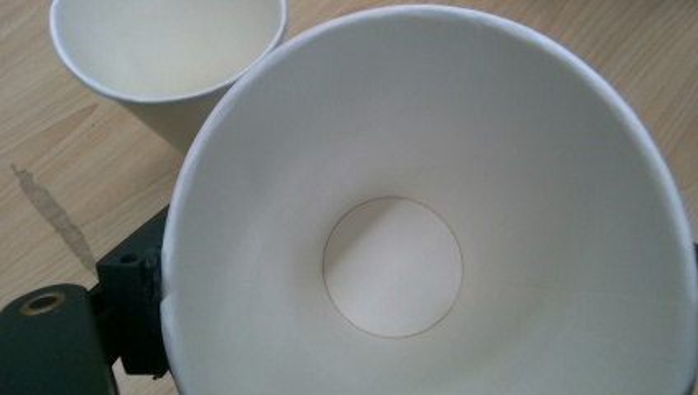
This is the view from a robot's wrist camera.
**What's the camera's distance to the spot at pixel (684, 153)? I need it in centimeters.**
22.2 cm or so.

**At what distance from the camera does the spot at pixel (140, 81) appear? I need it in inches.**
6.2 in from the camera.

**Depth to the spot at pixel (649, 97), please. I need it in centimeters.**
23.4 cm or so.

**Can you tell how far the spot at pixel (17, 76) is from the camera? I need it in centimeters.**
I'd say 20.7 cm.

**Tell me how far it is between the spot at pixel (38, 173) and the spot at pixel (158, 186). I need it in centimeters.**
~6.4 cm

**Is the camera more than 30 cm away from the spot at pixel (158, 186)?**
No.

